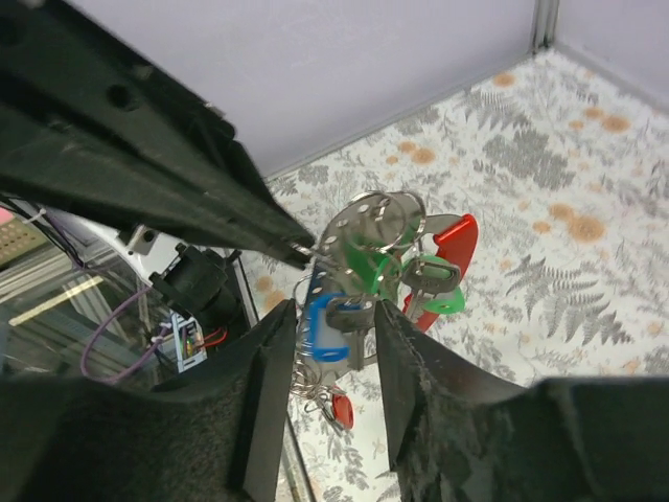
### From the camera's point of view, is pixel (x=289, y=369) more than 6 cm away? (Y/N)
Y

